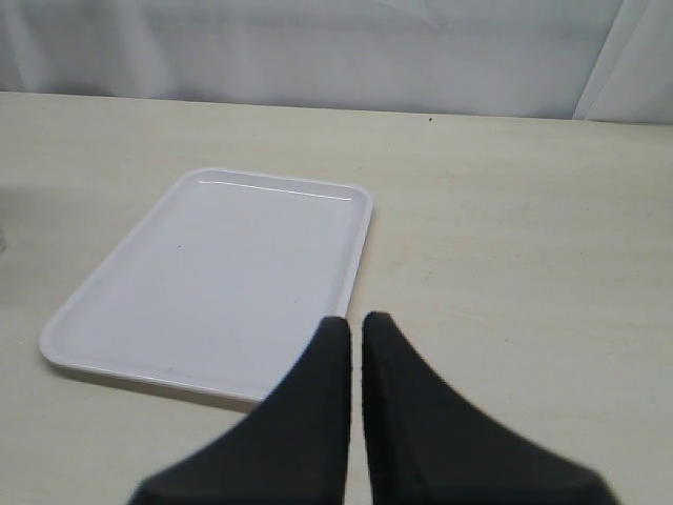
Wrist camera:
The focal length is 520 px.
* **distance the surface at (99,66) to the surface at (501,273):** 58.4 cm
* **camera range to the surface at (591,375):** 34.3 cm
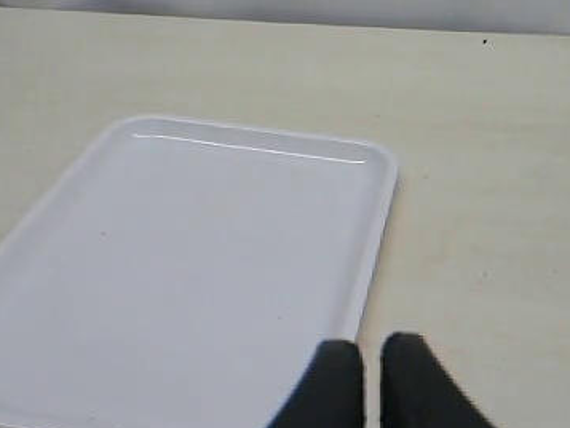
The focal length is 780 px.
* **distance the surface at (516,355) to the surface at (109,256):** 22.0 cm
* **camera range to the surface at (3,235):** 45.1 cm
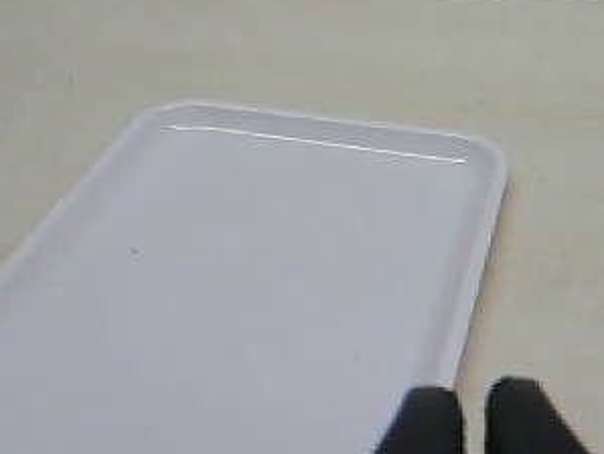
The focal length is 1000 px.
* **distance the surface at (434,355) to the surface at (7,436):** 15.8 cm
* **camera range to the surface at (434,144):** 51.0 cm
